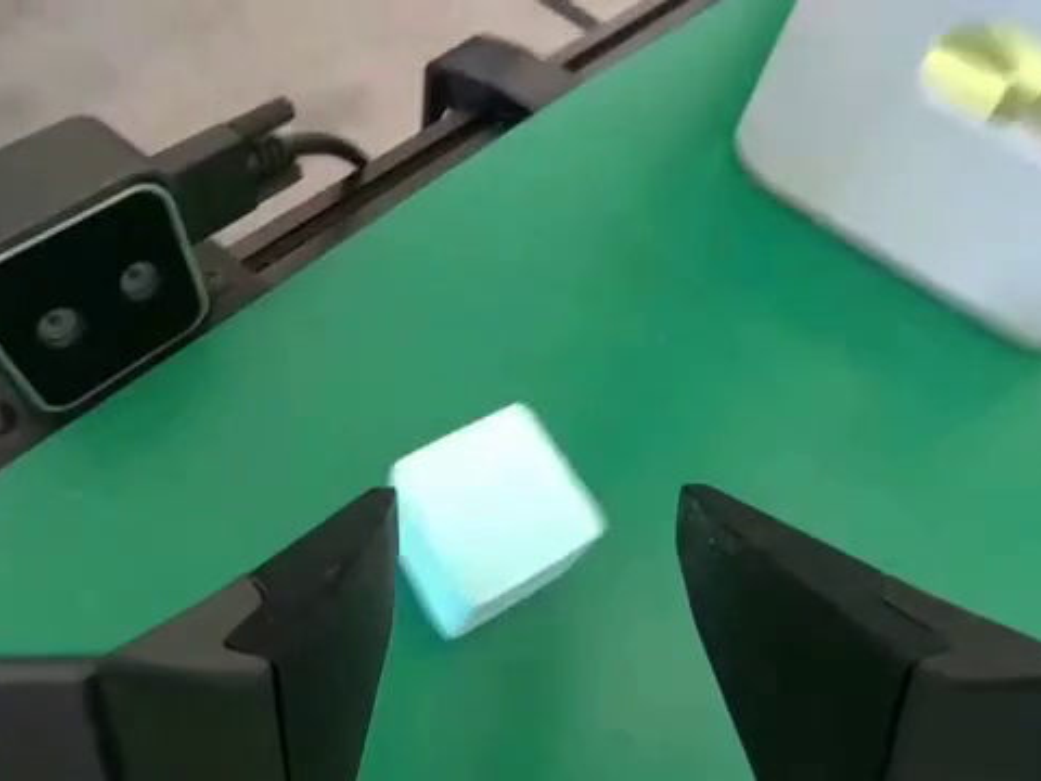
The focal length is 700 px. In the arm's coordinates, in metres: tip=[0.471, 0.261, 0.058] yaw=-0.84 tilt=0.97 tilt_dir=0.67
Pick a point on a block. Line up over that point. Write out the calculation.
Block: at (497, 517)
Spot straight below the gripper: (518, 557)
Error right in the picture ~ -0.003 m
Error up in the picture ~ 0.007 m
Picture right, in the arm's axes = (cos(yaw), sin(yaw)) = (cos(-0.84), sin(-0.84)) = (0.667, -0.745)
Picture up, in the arm's axes = (-sin(yaw), cos(yaw)) = (0.745, 0.667)
Move = error right * picture right + error up * picture up = -0.003 * (0.667, -0.745) + 0.007 * (0.745, 0.667) = (0.003, 0.007) m
Target = tip + move = (0.471, 0.261) + (0.003, 0.007) = (0.474, 0.268) m
Distance to move = sqrt(0.003**2 + 0.007**2) = 0.008 m
Lined up before the move (within 0.02 m)? 0.008 < 0.02, so yes
